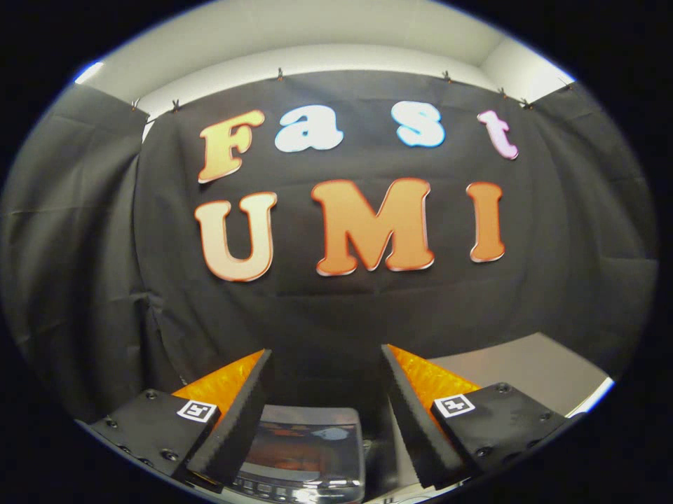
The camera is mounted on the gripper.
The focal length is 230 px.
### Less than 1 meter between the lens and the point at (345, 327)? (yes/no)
yes

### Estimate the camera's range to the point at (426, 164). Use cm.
67.0 centimeters

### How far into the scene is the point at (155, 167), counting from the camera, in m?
0.719 meters

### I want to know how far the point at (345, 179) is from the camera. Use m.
0.686 meters

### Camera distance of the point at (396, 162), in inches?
26.6 inches

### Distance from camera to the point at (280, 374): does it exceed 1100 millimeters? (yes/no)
no

